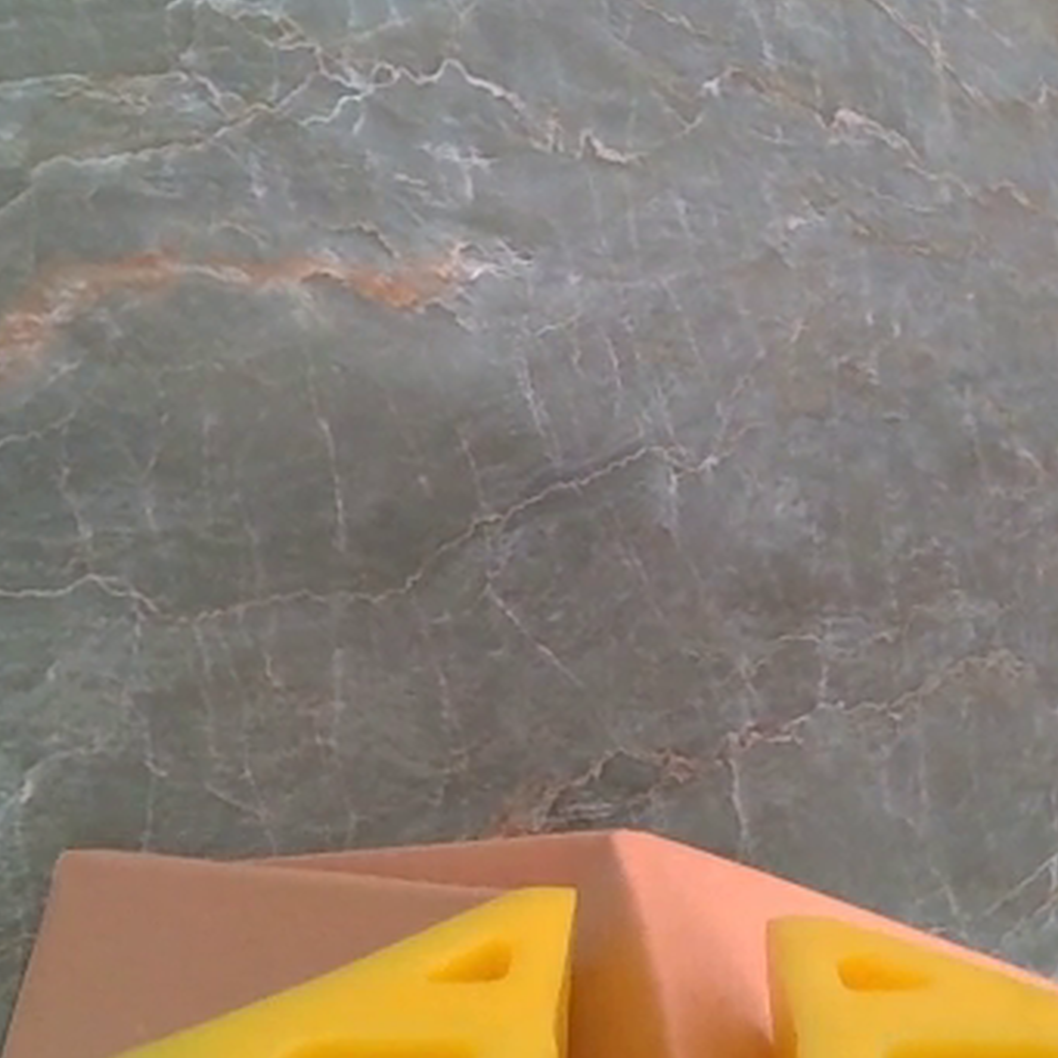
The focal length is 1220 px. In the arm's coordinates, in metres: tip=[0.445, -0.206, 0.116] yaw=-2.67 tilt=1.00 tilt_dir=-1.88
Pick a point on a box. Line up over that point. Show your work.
Box: at (181, 963)
Where the gripper would land: (676, 966)
Offset right in the picture ≈ -0.009 m
Offset up in the picture ≈ -0.006 m
Picture right, in the arm's axes = (cos(yaw), sin(yaw)) = (cos(-2.67), sin(-2.67)) = (-0.891, -0.454)
Picture up, in the arm's axes = (-sin(yaw), cos(yaw)) = (0.454, -0.891)
Move = offset right × picture right + offset up × picture up = -0.009 × (-0.891, -0.454) + (-0.006) × (0.454, -0.891) = (0.005, 0.009) m
New position = tip + move = (0.445, -0.206) + (0.005, 0.009) = (0.450, -0.197) m
Distance to move = √(0.005² + 0.009²) = 0.010 m
Lined up before moving (within 0.02 m)? 0.010 < 0.02, so yes
